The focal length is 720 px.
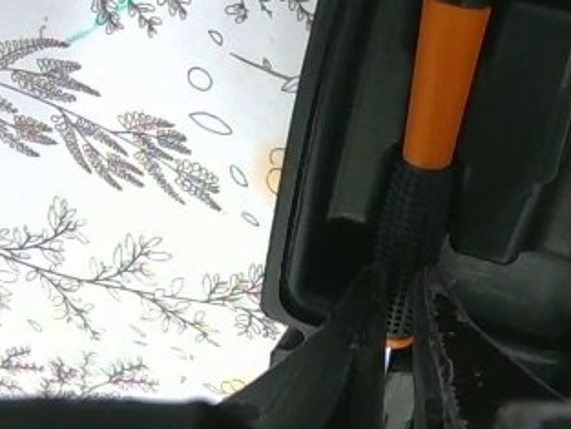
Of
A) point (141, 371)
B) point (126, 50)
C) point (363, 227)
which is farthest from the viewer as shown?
point (141, 371)

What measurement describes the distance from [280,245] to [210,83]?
0.161 feet

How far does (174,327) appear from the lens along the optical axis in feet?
0.713

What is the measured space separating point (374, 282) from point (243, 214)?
0.067 metres

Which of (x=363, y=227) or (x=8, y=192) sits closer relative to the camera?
(x=363, y=227)

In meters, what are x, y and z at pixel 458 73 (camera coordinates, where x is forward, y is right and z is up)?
(0.123, 0.030, 0.025)

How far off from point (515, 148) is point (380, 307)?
4.0 centimetres

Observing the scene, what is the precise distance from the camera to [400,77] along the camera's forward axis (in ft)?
0.431

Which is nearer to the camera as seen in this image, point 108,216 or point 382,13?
point 382,13

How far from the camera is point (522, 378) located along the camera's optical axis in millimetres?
83

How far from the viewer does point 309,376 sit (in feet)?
0.289

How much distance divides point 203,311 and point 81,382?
59 mm

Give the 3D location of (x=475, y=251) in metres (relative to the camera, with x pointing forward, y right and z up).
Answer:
(0.141, 0.038, -0.007)

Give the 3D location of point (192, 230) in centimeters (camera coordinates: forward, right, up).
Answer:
(19.9, -2.4, -0.4)

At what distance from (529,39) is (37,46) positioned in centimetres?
12.7

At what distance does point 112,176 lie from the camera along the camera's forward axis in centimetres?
20.1

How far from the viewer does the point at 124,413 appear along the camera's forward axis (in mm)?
36

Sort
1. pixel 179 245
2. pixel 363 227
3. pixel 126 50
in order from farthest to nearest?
pixel 179 245, pixel 126 50, pixel 363 227

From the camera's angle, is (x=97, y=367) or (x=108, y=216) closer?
(x=108, y=216)

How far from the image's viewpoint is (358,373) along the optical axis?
9.0 cm

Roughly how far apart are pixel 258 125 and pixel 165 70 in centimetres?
2.6

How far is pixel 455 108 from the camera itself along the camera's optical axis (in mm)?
126

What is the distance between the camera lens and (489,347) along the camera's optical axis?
0.094 m
